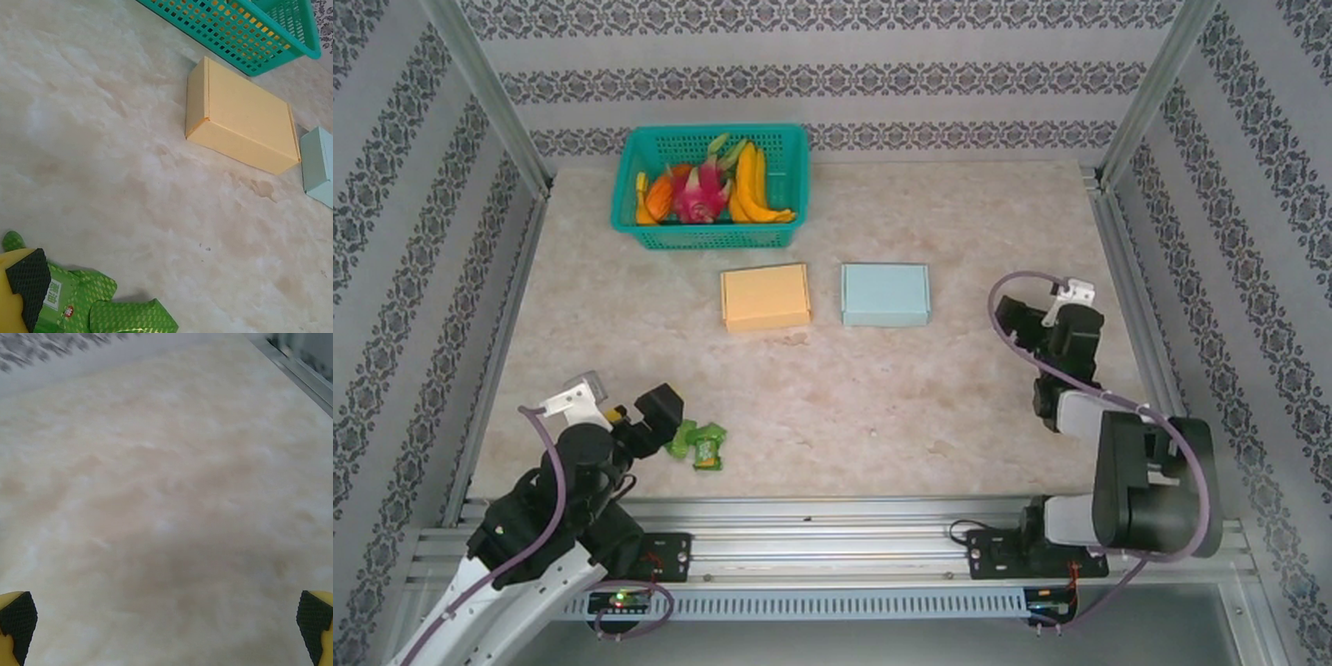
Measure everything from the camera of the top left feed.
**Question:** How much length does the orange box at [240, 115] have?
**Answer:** About 16.0 centimetres.

